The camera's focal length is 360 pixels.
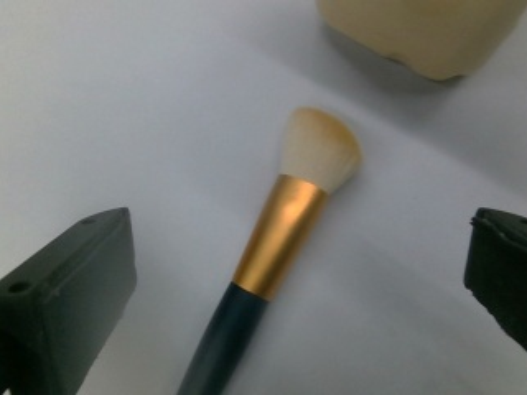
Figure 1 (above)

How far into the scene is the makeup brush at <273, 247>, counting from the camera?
roughly 0.13 m

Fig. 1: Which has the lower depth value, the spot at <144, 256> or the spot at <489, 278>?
the spot at <489, 278>

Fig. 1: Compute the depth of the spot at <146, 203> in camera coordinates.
roughly 0.16 m

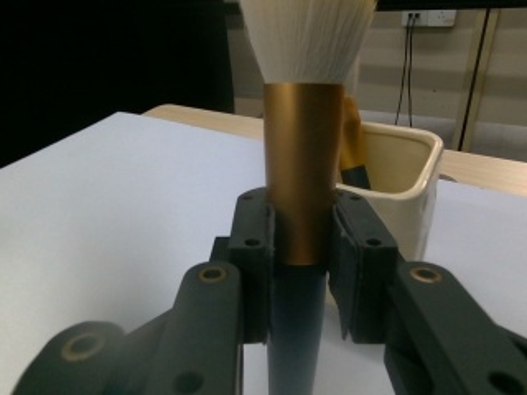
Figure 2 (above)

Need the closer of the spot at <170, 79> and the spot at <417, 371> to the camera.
the spot at <417, 371>

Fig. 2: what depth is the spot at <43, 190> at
roughly 0.45 m

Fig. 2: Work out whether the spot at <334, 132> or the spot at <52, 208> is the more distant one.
the spot at <52, 208>

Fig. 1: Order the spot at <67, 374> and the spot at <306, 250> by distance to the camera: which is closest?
the spot at <67, 374>

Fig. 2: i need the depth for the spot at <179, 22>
roughly 1.26 m

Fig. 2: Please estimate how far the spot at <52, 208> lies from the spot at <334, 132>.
roughly 0.42 m

